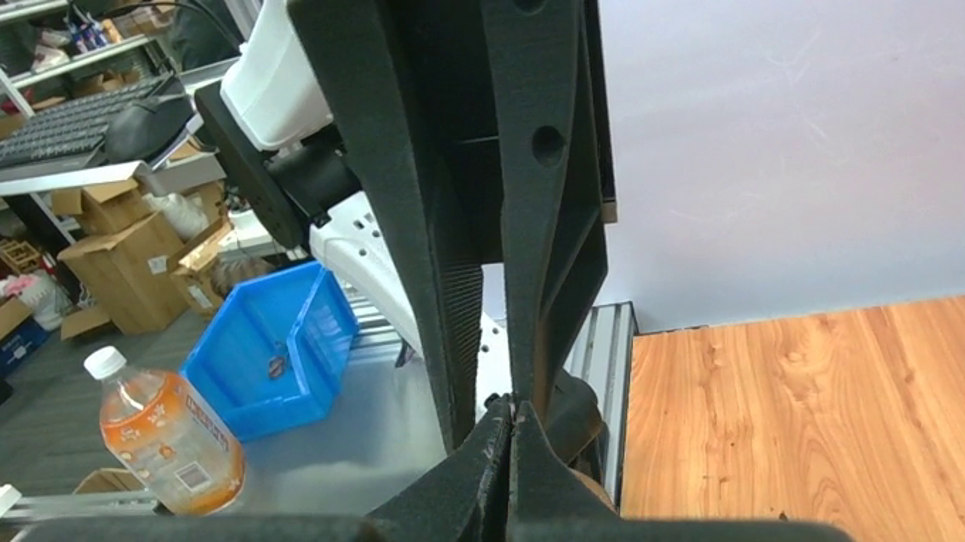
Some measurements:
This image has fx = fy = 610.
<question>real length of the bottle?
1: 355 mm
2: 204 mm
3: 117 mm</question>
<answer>2</answer>
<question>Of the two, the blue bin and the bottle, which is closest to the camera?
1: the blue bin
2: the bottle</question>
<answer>2</answer>
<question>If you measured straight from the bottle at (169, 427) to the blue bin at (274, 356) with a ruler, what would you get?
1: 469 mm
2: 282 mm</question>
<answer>2</answer>
